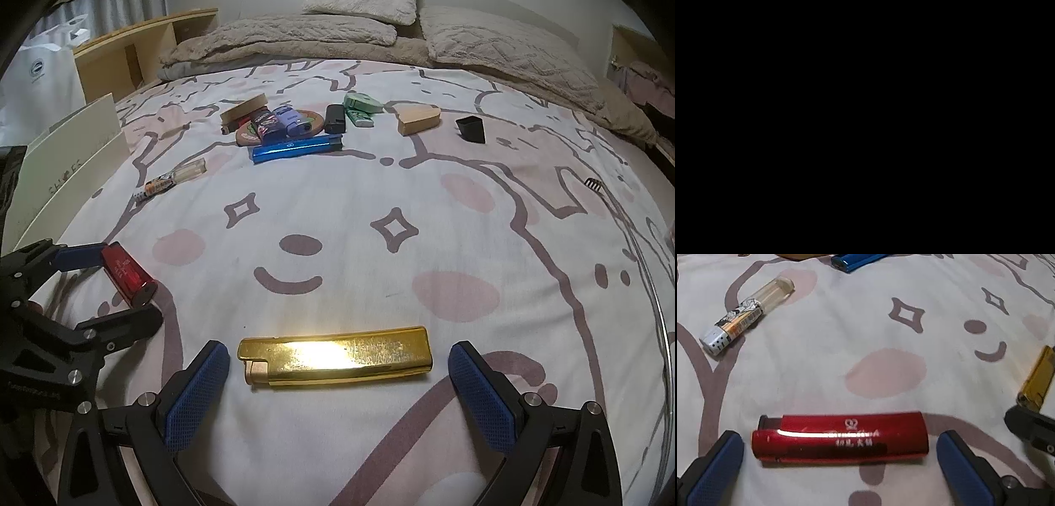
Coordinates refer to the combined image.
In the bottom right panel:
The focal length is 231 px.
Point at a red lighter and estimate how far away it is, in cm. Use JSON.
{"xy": [840, 437], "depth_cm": 9.4}
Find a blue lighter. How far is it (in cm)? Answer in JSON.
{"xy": [866, 254], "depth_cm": 18.7}
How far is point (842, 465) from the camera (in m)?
0.10
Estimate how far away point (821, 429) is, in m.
0.10
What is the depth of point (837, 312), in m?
0.15
